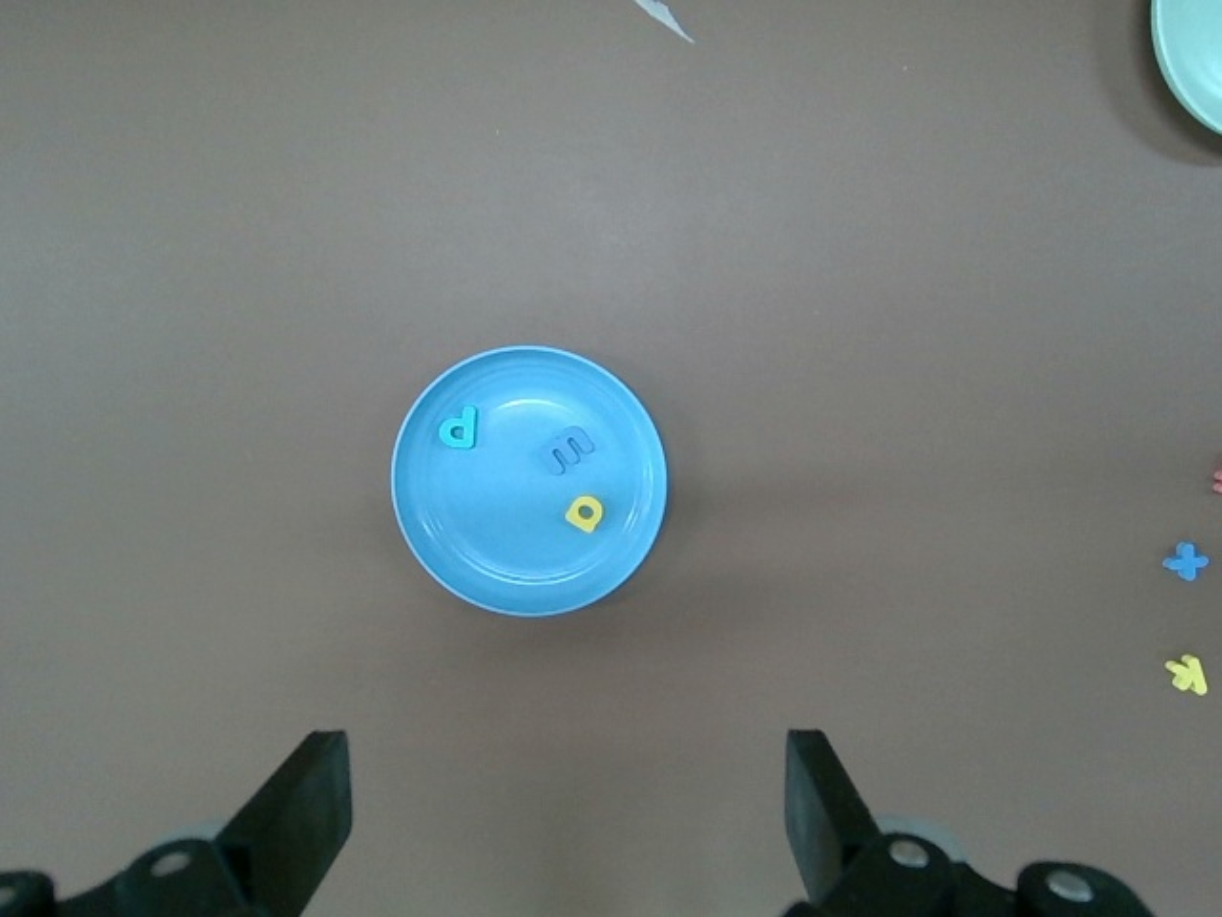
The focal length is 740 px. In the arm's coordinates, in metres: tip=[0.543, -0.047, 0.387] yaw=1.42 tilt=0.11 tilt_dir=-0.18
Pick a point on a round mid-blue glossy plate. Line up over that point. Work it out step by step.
Round mid-blue glossy plate: at (527, 463)
Where the gripper would land: (604, 448)
Error right in the picture ≈ -0.057 m
Error up in the picture ≈ -0.011 m
Picture right, in the arm's axes = (cos(yaw), sin(yaw)) = (cos(1.42), sin(1.42)) = (0.150, 0.989)
Picture up, in the arm's axes = (-sin(yaw), cos(yaw)) = (-0.989, 0.150)
Move = error right · picture right + error up · picture up = -0.057 · (0.150, 0.989) + (-0.011) · (-0.989, 0.150) = (0.002, -0.058) m
Goal = tip + move = (0.543, -0.047) + (0.002, -0.058) = (0.545, -0.105) m
Distance to move = √(0.002² + (-0.058)²) = 0.058 m
Lined up before moving (within 0.02 m)? 0.058 ≥ 0.02, so no
